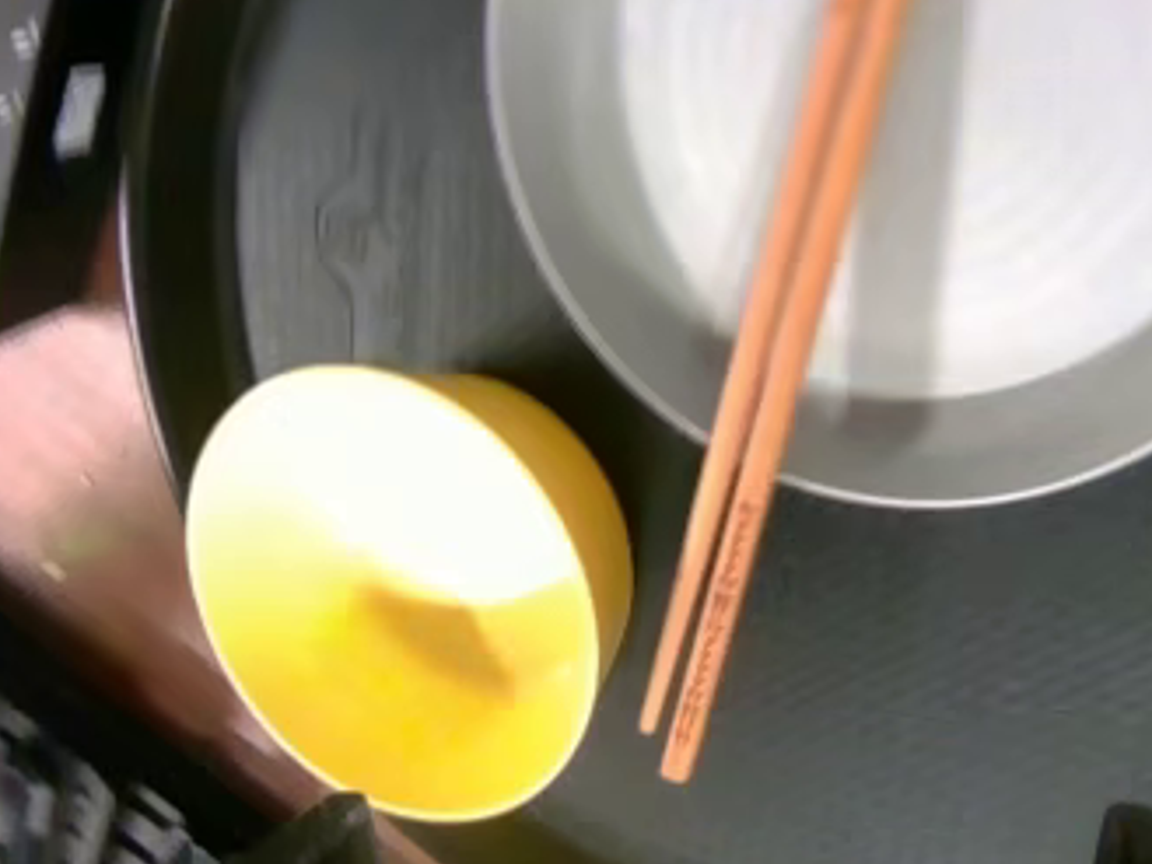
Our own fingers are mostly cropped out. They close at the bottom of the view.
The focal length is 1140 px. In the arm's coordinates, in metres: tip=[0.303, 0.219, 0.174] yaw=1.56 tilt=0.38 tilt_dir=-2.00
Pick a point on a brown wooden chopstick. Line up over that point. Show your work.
Brown wooden chopstick: pixel (695, 722)
Where the gripper would land: (1006, 396)
Error right in the picture ~ -0.063 m
Error up in the picture ~ -0.079 m
Picture right, in the arm's axes = (cos(yaw), sin(yaw)) = (cos(1.56), sin(1.56)) = (0.011, 1.000)
Picture up, in the arm's axes = (-sin(yaw), cos(yaw)) = (-1.000, 0.011)
Move = error right * picture right + error up * picture up = -0.063 * (0.011, 1.000) + (-0.079) * (-1.000, 0.011) = (0.078, -0.064) m
Goal = tip + move = (0.303, 0.219) + (0.078, -0.064) = (0.381, 0.155) m
Length of the move = sqrt(0.078**2 + (-0.064)**2) = 0.101 m
Lined up already (within 0.02 m)? 0.101 >= 0.02, so no
